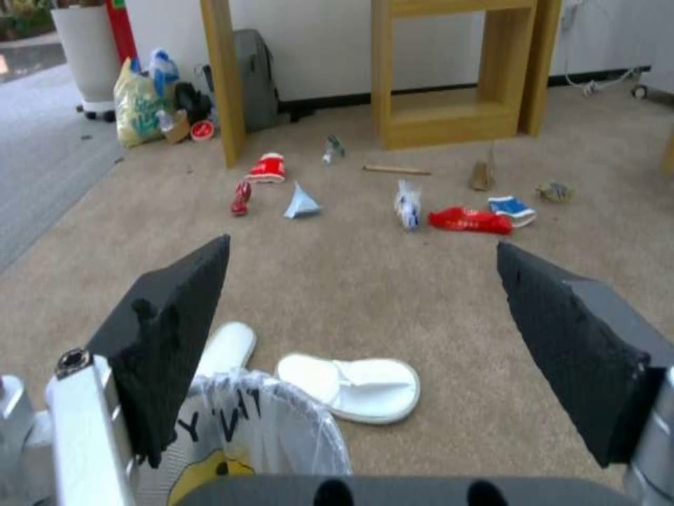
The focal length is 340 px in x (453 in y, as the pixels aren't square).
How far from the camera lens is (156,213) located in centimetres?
117.9

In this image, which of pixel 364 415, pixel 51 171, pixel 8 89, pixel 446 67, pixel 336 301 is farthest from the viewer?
pixel 8 89

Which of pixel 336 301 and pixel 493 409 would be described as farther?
pixel 336 301

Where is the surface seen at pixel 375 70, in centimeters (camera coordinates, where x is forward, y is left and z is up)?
(151.0, -18.4, 61.6)

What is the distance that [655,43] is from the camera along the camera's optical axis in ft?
6.39

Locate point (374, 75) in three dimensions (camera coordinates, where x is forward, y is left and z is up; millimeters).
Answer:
(1588, -187, 630)

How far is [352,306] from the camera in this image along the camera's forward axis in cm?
78.6

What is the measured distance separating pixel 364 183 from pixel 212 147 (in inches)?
32.20

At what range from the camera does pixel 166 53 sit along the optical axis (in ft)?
5.42

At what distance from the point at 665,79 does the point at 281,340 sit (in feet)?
6.90

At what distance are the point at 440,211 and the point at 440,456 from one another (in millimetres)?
580

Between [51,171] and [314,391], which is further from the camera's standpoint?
[51,171]

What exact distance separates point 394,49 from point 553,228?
1.26m

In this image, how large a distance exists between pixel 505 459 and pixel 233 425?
42.1 centimetres

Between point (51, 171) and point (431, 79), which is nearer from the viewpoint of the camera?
point (51, 171)

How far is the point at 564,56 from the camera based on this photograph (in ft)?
6.41

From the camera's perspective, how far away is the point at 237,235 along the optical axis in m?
1.05

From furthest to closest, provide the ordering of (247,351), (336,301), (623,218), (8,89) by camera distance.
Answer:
(8,89)
(623,218)
(336,301)
(247,351)

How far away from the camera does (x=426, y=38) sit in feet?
6.11

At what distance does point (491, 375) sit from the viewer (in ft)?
2.08

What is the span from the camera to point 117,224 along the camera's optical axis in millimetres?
1141

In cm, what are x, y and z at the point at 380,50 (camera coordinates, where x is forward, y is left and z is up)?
(137.1, -18.7, 62.2)

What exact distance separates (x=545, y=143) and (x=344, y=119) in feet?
3.07
